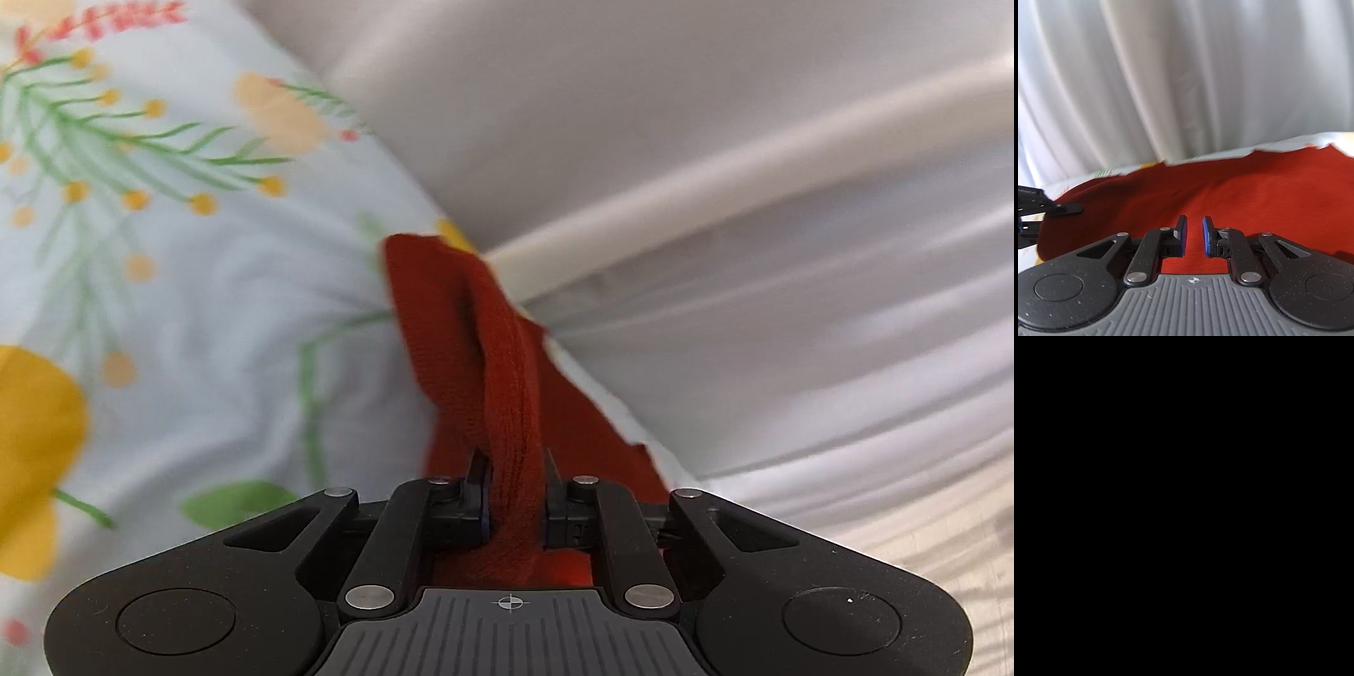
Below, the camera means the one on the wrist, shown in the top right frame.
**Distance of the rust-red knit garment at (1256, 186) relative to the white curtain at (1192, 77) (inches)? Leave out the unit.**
9.8

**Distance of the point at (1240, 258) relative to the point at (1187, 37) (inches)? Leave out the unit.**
14.4

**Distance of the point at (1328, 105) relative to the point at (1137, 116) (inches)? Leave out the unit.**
16.7

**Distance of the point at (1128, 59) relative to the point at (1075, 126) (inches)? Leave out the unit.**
10.4

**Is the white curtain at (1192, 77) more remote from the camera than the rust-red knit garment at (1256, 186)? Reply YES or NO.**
YES

